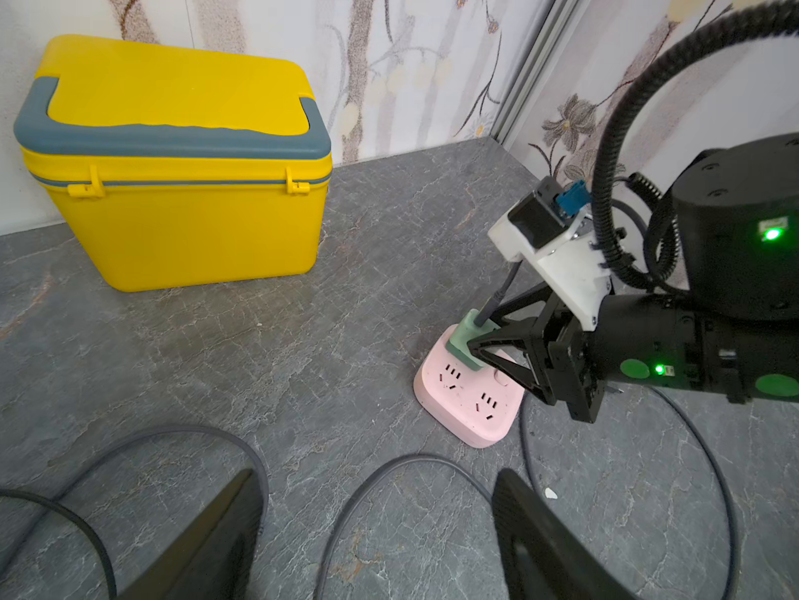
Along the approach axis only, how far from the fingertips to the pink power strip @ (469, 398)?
~0.181 m.
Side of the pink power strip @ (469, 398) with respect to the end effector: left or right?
Right.
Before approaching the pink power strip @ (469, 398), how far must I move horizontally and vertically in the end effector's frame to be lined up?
Right by 0.092 m, down by 0.137 m.
